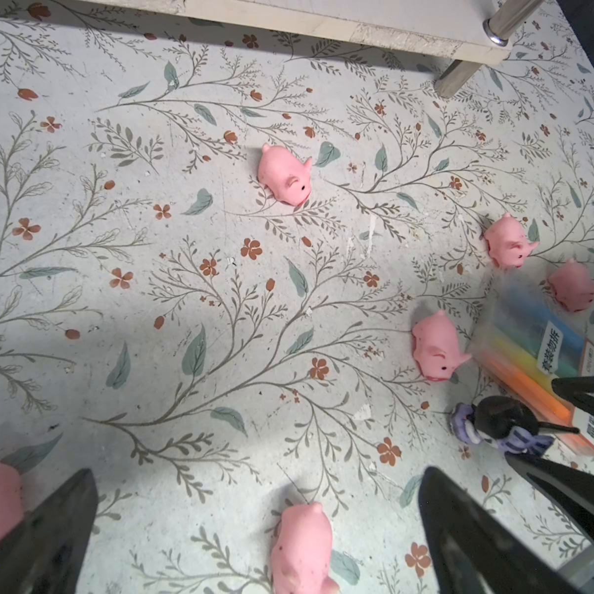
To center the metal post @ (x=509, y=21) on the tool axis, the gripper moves 24.1 centimeters right and 16.4 centimeters up.
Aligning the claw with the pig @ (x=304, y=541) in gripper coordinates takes 2.7 centimeters right and 10.5 centimeters down.
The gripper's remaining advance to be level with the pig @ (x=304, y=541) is 4.5 centimeters.
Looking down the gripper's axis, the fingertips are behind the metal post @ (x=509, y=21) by 32.3 centimeters.
